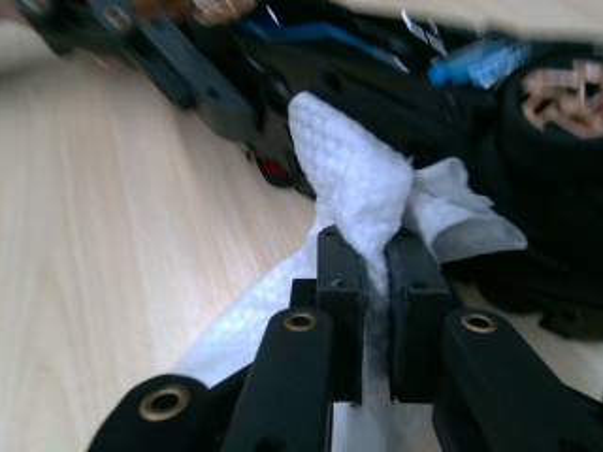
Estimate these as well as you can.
What depth would a depth sensor at the camera report for point <142, 238> in metres? Digits only.
0.163
I want to know how far point <142, 238> is from point <12, 119>. (in metres) Digits only.
0.146
Estimate the real-world distance between point <228, 230> and point <368, 313>. (in metres) Digits only.
0.080
